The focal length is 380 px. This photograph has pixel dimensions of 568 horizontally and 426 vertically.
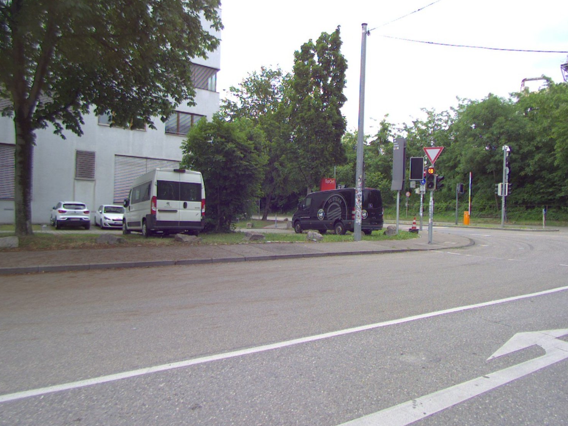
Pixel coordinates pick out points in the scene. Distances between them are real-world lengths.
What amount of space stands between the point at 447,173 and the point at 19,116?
154 ft

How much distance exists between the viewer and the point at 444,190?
154 ft

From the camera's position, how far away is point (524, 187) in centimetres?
3798

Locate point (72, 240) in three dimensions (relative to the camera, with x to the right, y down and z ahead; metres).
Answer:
(-6.29, 0.78, 10.99)

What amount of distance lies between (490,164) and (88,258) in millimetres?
38849

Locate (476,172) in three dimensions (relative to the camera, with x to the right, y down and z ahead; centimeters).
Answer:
(2295, -460, 4585)

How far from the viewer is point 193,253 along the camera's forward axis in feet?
33.6

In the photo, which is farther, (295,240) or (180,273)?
(295,240)

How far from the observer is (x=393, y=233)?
59.8ft

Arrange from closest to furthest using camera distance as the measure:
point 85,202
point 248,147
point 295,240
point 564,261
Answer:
point 564,261 < point 295,240 < point 248,147 < point 85,202

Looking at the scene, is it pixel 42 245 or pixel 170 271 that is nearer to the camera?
pixel 170 271

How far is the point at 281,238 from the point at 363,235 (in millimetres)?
4395

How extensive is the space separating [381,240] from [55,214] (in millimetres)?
17836

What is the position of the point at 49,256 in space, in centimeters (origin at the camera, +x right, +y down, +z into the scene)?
(-555, 99, 871)

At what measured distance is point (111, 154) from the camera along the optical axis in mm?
26840

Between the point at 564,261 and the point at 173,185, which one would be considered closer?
the point at 564,261

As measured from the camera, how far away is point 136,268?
8356 millimetres

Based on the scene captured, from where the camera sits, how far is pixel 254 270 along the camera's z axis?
8710 mm

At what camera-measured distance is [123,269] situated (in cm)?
834

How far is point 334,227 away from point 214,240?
7846mm

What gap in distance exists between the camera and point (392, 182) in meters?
20.5

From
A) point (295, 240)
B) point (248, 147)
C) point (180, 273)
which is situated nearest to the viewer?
point (180, 273)

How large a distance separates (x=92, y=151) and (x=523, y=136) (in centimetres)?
3847
